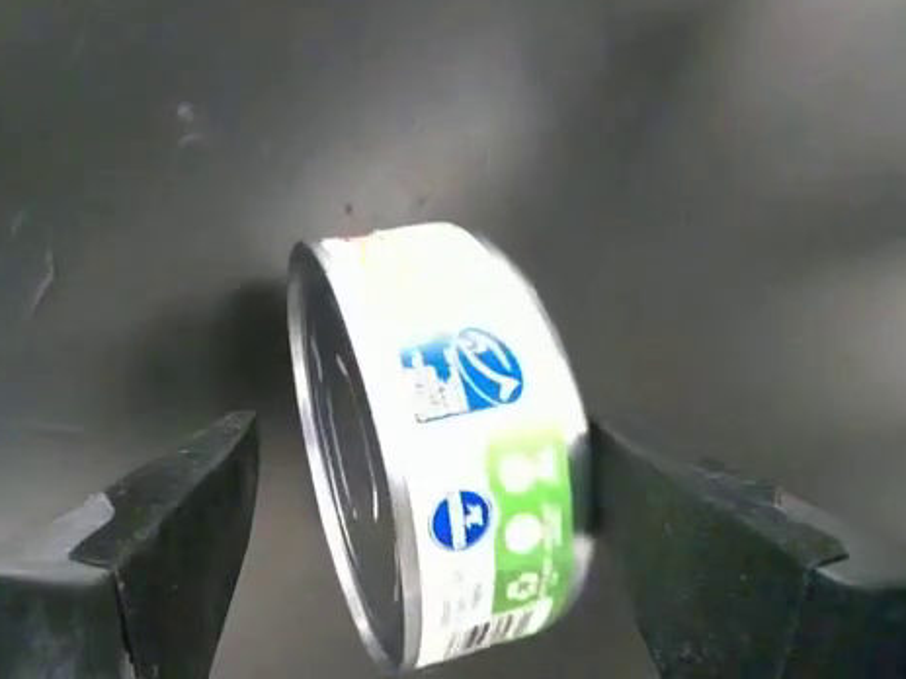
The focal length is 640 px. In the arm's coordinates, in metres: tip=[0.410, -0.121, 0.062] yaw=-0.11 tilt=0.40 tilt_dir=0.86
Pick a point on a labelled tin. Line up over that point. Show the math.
Labelled tin: at (436, 389)
Where the gripper would land: (428, 444)
Error right in the picture ≈ -0.003 m
Error up in the picture ≈ 0.011 m
Picture right, in the arm's axes = (cos(yaw), sin(yaw)) = (cos(-0.11), sin(-0.11)) = (0.994, -0.110)
Picture up, in the arm's axes = (-sin(yaw), cos(yaw)) = (0.110, 0.994)
Move = error right * picture right + error up * picture up = -0.003 * (0.994, -0.110) + 0.011 * (0.110, 0.994) = (-0.002, 0.011) m
Goal = tip + move = (0.410, -0.121) + (-0.002, 0.011) = (0.408, -0.110) m
Length of the move = sqrt((-0.002)^2 + 0.011^2) = 0.011 m
Already lined up (within 0.02 m)? 0.011 < 0.02, so yes
